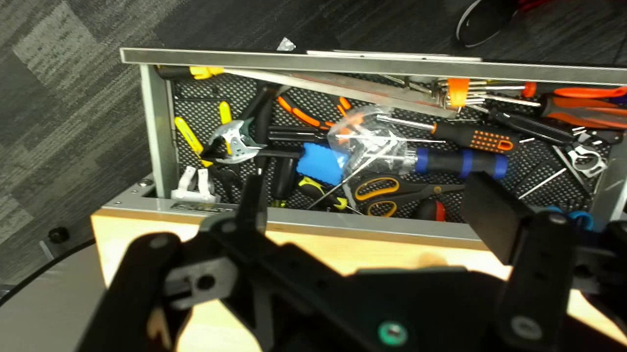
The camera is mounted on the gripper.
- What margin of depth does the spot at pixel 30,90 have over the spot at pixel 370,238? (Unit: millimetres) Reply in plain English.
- The additional distance from the camera to the spot at pixel 30,90, beyond the spot at pixel 370,238, is 903 mm.
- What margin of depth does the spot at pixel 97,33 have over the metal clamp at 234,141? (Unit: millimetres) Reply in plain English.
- The additional distance from the camera to the spot at pixel 97,33, beyond the metal clamp at 234,141, is 760 mm.
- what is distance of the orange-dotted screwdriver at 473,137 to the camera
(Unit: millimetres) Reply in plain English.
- The z-distance from the camera to the orange-dotted screwdriver at 473,137 is 521 mm.
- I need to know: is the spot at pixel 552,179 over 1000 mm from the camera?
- No.
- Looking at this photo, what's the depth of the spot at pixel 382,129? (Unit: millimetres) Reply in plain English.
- The distance between the lens and the spot at pixel 382,129 is 521 mm.
